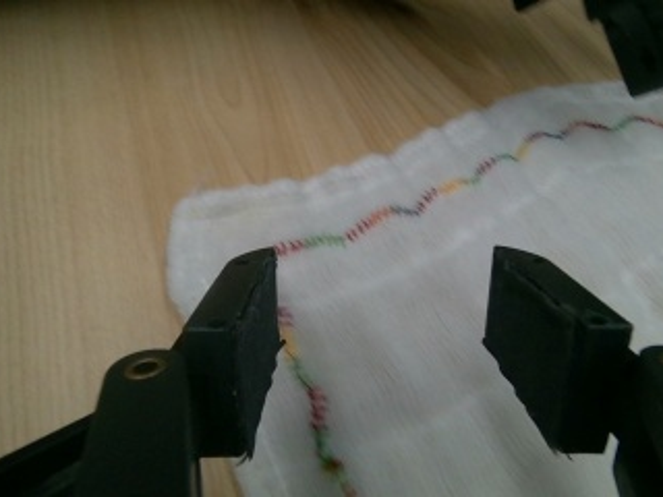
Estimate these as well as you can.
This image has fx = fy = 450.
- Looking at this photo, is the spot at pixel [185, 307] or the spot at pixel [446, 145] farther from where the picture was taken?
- The spot at pixel [446, 145] is further.
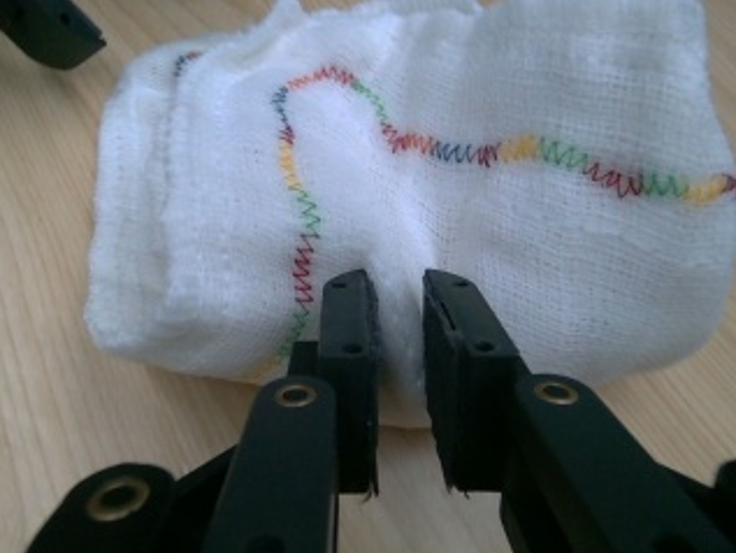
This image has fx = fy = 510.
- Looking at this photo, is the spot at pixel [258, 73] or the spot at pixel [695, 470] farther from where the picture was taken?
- The spot at pixel [695, 470] is further.
